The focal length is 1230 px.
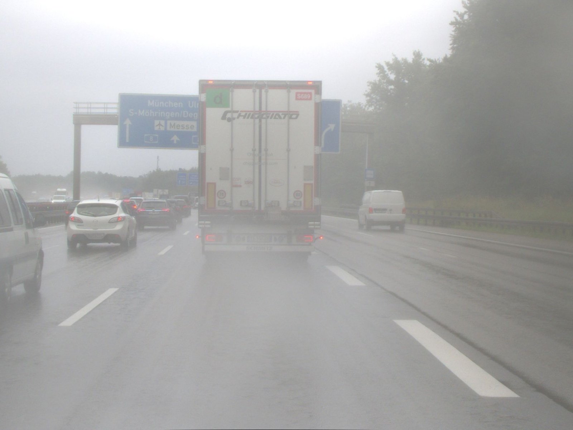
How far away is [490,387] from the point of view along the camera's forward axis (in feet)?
32.8

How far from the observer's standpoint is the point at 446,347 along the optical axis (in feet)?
41.4

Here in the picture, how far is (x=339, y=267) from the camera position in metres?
26.0

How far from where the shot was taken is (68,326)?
46.4 feet

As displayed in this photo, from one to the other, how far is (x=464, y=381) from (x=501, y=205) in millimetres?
69934

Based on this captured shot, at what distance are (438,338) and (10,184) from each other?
658 cm

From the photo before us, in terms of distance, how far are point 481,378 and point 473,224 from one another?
63.7 meters

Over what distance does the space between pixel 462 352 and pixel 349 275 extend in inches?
456

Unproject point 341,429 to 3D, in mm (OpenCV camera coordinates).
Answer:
(1129, 4401, 25436)

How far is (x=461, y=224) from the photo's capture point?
7642cm

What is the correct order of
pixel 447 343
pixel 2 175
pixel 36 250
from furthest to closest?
pixel 36 250 → pixel 2 175 → pixel 447 343

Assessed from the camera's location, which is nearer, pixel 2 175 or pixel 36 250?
pixel 2 175

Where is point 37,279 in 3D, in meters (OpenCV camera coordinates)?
(-3.70, 0.95, 18.14)

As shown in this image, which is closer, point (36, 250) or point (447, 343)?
point (447, 343)

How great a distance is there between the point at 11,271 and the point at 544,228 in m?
47.2

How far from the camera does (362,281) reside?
22.1 metres

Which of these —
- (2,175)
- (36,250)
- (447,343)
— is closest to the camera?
(447,343)

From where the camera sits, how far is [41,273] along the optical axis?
15.6 m

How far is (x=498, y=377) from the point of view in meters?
10.6

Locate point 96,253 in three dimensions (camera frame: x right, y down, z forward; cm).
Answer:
(-539, 110, 3481)

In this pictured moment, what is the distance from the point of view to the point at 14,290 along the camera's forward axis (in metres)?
15.5

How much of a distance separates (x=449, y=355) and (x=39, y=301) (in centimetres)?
590
